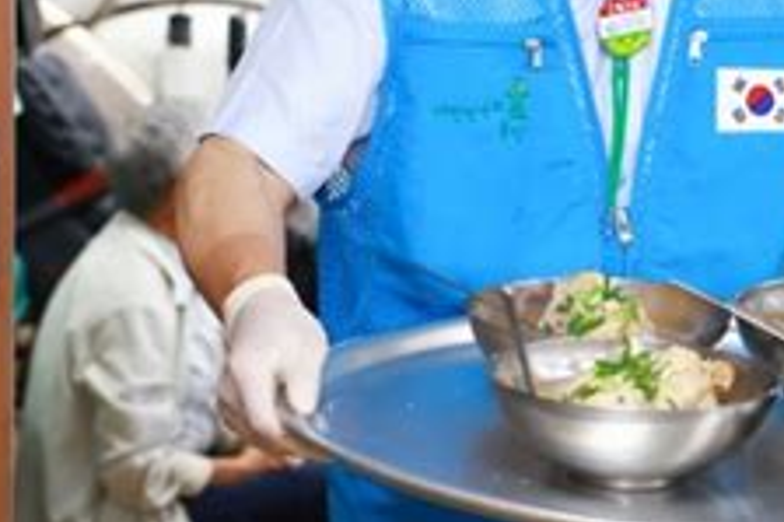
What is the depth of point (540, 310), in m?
1.65
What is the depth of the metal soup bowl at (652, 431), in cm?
140.5
